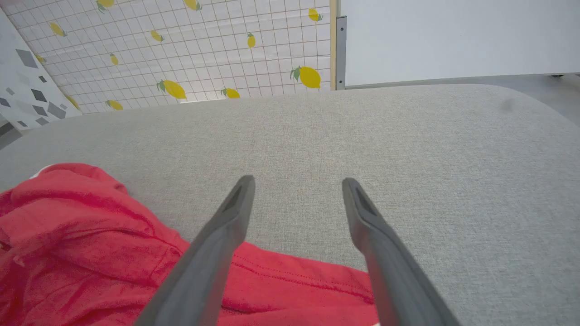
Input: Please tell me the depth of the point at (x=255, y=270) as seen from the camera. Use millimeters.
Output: 171mm.
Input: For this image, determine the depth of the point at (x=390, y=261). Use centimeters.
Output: 6.7cm.
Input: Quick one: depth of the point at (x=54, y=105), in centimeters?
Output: 106.3cm.
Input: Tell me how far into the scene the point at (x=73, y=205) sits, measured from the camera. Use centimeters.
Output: 17.4cm.
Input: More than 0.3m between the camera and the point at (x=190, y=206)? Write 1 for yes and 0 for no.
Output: 0
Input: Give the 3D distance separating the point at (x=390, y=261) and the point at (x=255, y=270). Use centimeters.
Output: 12.9cm.
